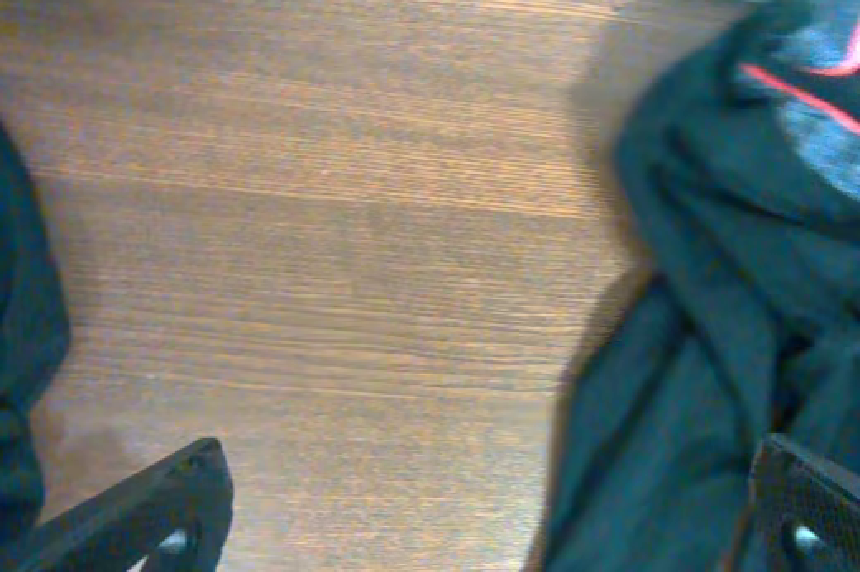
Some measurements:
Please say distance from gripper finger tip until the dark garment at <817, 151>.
281 mm.

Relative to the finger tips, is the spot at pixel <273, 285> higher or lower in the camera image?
Higher.

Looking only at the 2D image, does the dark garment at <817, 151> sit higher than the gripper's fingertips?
Yes.

